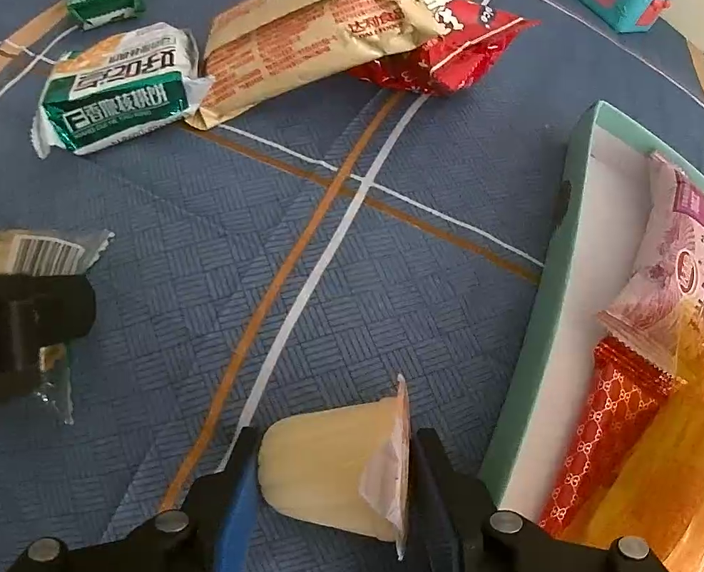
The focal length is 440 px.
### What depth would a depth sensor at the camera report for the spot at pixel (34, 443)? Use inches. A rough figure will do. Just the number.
4

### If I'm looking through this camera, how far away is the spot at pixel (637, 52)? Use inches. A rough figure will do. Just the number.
10

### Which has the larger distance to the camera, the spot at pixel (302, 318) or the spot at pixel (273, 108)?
spot at pixel (273, 108)

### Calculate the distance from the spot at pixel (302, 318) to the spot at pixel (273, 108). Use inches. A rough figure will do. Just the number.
4

